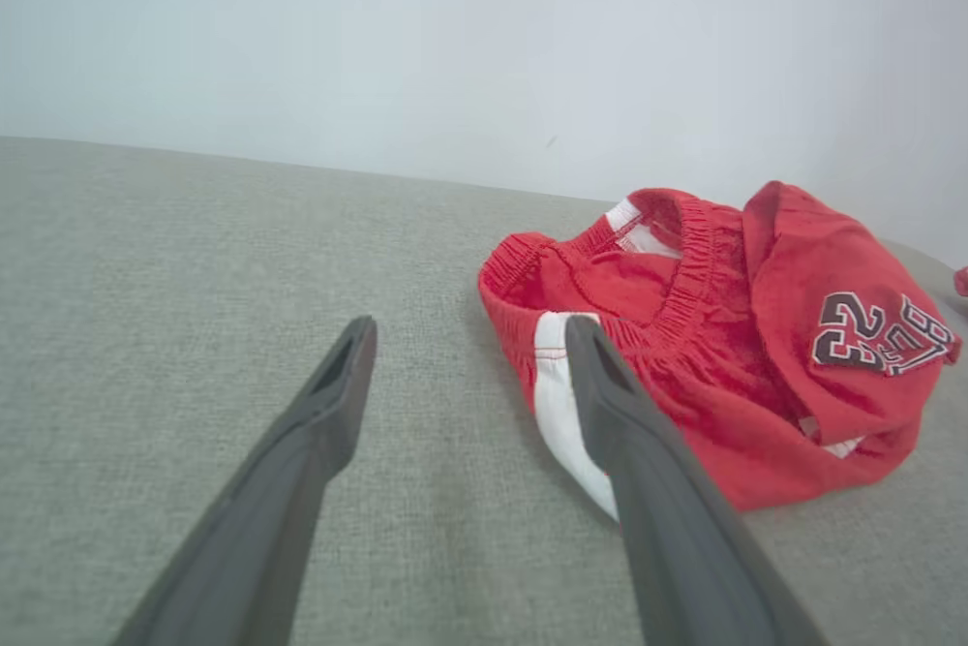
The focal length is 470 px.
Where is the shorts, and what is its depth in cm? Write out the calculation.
Position in the image: (716, 354)
Opposite edges: (523, 233), (921, 420)
Span in the image = √((921 - 523)² + (420 - 233)²) = 440 px
Real span ≈ 18.5 cm
Depth = focal length · real span / span in the image = 470 · 18.5 / 440 = 19.8 cm
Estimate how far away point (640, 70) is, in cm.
49.6
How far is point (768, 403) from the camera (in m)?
0.20
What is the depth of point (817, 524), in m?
0.18
